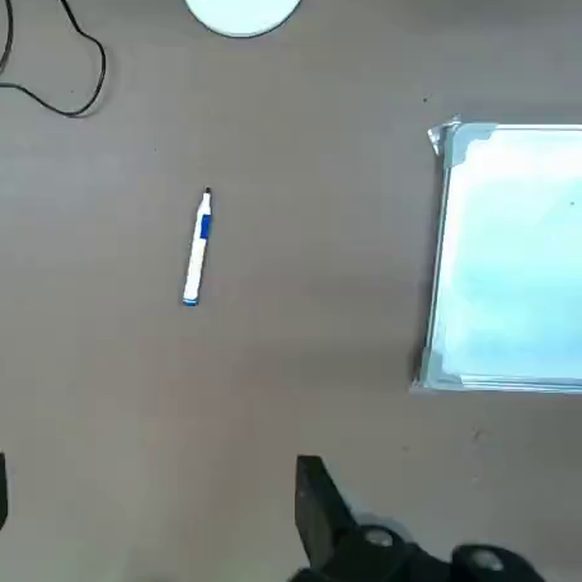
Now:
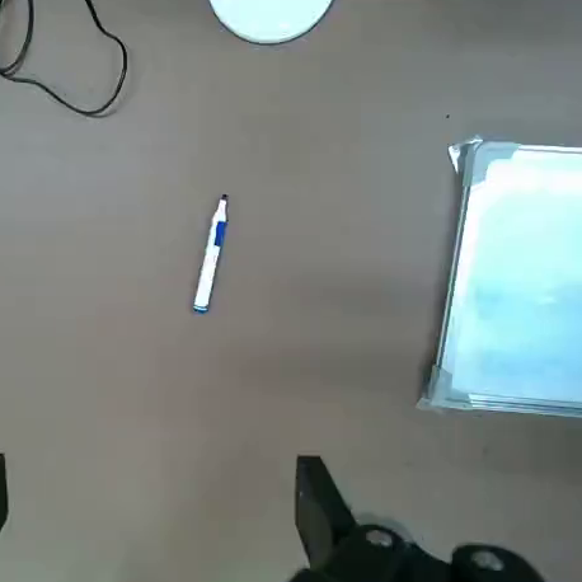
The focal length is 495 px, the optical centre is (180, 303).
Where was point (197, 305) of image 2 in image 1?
[186, 298]
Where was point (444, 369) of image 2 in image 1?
[434, 349]
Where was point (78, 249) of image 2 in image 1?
[66, 249]
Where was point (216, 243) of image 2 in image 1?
[202, 236]
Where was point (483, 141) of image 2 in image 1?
[462, 122]
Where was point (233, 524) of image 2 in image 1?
[232, 515]
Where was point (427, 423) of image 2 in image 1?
[421, 408]
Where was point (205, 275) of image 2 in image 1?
[192, 268]
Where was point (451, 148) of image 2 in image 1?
[430, 131]
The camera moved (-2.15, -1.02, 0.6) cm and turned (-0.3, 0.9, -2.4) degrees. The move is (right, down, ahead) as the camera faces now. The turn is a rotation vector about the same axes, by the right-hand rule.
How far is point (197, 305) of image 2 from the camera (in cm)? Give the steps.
In image 1: (186, 298)
Lens distortion: small
Corrected for the turn = (186, 298) rotated by (0.3, -0.9, 2.4) degrees = (178, 296)
Disparity in x = 178 - 197 = -19 px
Pixels from centre = 178 - 180 = -2 px
Depth = (focal length * move right - pixels from centre * move ahead) / disparity = (495 * (-2.15) - (-2) * 0.6) / (-19) = (-1064.25 - (-1.2)) / (-19) = -1063.05 / (-19) = 55.9 cm
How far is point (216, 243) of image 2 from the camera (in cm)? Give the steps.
In image 1: (202, 236)
Lens distortion: small
Corrected for the turn = (202, 236) rotated by (0.3, -0.9, 2.4) degrees = (197, 234)
Disparity in x = 197 - 216 = -19 px
Pixels from centre = 197 - 180 = 17 px
Depth = (focal length * move right - pixels from centre * move ahead) / disparity = (495 * (-2.15) - 17 * 0.6) / (-19) = (-1064.25 - 10.2) / (-19) = -1074.45 / (-19) = 56.6 cm
